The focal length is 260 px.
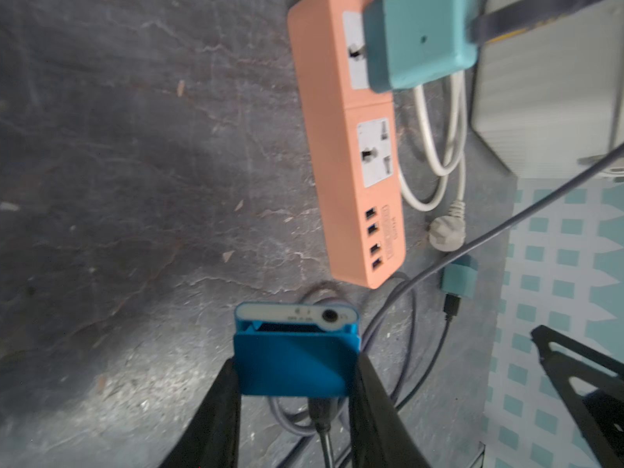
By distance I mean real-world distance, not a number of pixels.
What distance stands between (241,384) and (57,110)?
0.103 metres

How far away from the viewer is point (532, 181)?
627mm

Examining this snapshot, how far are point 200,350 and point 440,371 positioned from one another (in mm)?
347

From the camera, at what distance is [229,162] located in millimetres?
123

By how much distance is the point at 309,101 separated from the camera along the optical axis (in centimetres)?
14.7

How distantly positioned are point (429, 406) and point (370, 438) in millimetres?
349

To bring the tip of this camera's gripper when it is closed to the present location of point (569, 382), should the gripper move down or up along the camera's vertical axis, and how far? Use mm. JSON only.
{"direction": "down", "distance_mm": 50}

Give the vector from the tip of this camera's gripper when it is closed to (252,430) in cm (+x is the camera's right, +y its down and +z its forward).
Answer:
(-2.6, 5.6, 5.2)

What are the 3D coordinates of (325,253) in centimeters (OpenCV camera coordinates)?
(0.8, 1.2, 17.8)

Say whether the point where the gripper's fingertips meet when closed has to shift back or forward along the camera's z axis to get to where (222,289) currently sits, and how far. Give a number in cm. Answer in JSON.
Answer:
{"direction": "forward", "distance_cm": 3.0}

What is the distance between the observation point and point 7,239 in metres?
0.073

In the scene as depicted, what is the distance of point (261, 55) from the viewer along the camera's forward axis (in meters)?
0.130

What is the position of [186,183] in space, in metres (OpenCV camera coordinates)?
(-0.055, -0.021, 0.109)

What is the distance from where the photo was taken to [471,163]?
374mm

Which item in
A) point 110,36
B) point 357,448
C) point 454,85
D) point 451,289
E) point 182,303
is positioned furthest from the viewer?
point 451,289

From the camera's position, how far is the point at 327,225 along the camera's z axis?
0.557ft

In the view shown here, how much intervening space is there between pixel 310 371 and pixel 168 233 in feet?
0.250

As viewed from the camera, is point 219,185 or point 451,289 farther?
point 451,289

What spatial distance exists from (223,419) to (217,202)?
0.082m

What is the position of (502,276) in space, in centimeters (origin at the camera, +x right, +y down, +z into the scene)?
(38.7, 8.1, 57.6)

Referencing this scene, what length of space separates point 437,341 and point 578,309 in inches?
15.75

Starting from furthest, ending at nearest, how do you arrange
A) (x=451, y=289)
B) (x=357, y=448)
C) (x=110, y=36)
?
1. (x=451, y=289)
2. (x=110, y=36)
3. (x=357, y=448)

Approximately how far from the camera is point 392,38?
129 millimetres

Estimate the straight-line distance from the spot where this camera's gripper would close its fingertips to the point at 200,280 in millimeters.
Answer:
57

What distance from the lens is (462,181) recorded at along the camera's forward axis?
0.298 meters

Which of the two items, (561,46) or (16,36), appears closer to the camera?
(16,36)

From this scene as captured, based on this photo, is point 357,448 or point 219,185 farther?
point 219,185
